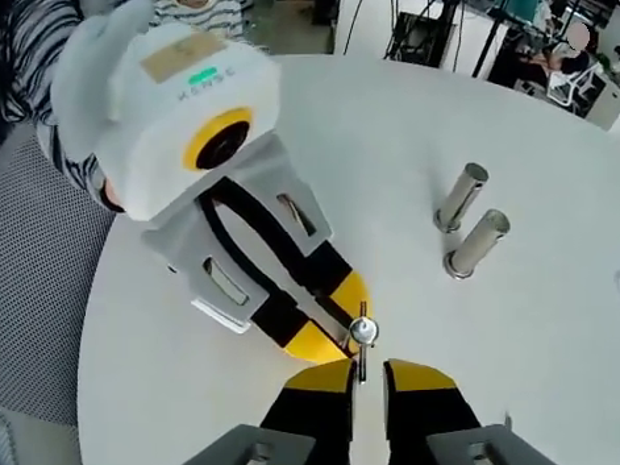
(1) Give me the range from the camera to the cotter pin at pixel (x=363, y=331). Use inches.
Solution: 4.5
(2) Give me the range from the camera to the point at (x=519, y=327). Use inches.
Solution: 6.6
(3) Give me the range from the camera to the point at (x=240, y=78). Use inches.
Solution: 2.8
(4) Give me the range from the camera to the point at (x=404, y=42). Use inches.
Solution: 79.8
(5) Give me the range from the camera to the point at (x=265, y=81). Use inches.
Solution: 3.0
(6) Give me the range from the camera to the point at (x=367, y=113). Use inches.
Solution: 12.4
